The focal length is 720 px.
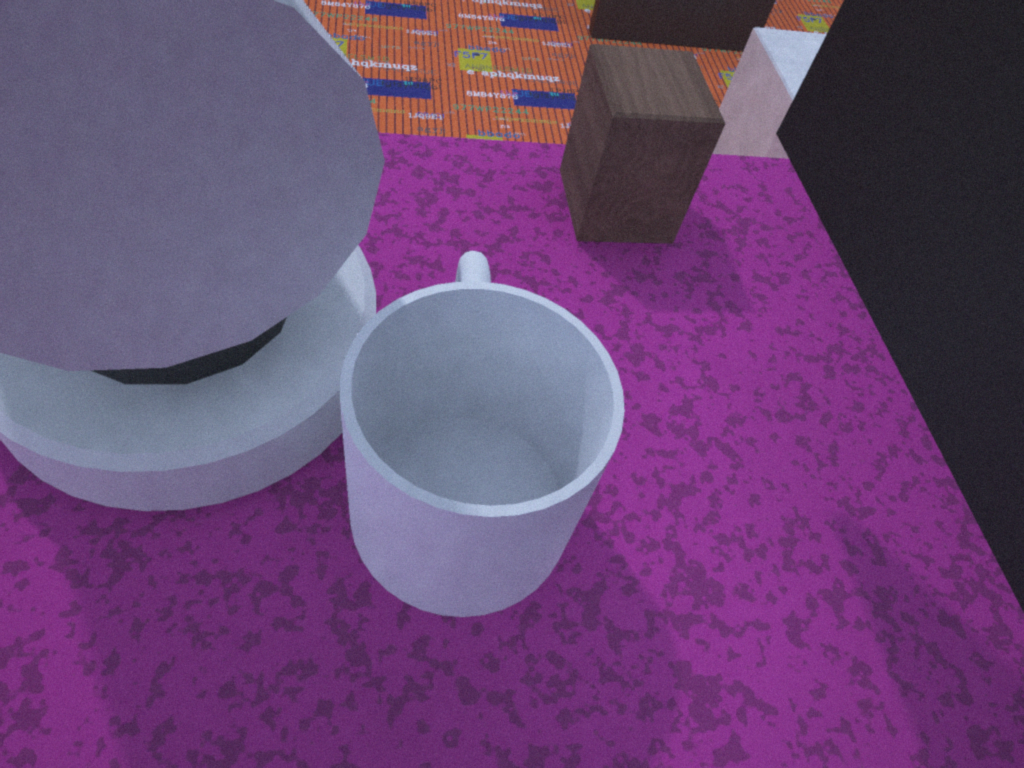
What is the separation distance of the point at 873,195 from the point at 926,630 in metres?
0.167

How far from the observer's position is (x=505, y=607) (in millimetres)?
240

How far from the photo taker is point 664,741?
22.4cm

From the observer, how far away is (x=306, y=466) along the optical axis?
0.261m

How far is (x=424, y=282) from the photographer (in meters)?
0.322

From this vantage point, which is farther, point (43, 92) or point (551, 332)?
point (551, 332)

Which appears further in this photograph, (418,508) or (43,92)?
(418,508)

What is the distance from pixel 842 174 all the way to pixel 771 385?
0.450 ft

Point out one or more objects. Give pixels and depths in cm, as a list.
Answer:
- block [637,143]: 30.7 cm

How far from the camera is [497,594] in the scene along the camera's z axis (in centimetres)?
22.5

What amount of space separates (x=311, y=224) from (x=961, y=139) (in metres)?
0.152

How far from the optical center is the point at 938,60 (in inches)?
6.31

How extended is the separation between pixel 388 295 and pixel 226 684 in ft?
0.542

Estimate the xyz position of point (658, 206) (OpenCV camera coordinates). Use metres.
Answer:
(0.069, -0.083, 0.338)

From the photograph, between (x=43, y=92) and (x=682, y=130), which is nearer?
(x=43, y=92)

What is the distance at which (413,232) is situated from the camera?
0.339 m

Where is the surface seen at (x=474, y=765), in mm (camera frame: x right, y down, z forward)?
(-11, 113, 213)

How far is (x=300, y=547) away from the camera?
24.3 cm
